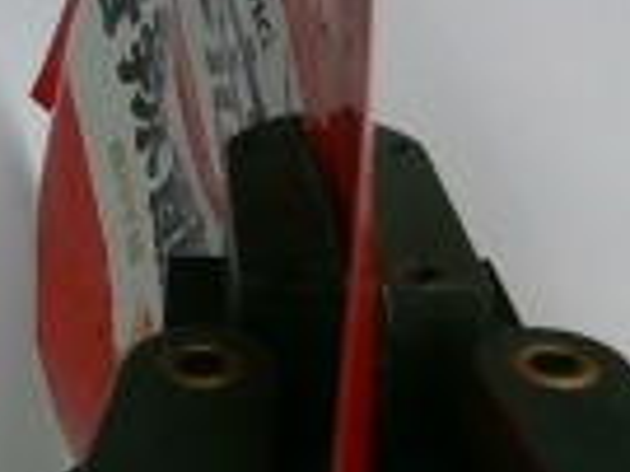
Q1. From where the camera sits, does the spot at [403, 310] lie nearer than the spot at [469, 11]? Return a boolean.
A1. true

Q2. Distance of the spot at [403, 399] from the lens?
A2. 80mm

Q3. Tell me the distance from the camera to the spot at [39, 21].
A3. 324mm

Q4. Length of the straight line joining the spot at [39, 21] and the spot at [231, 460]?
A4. 287mm

